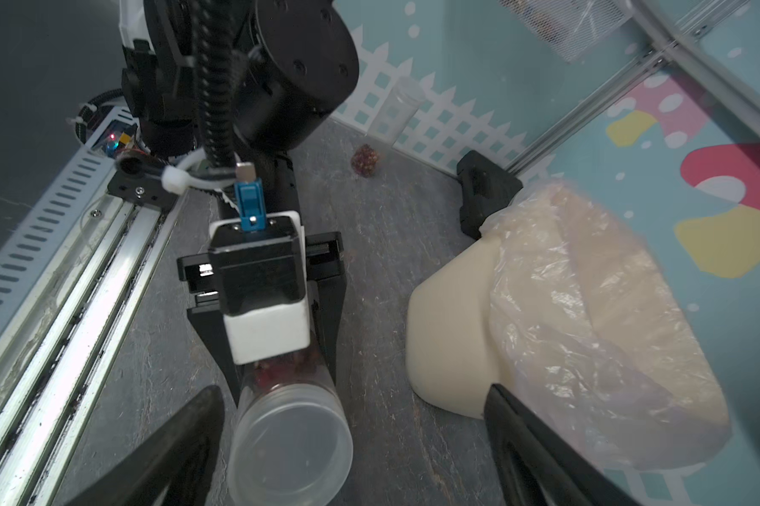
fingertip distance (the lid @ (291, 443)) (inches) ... 2
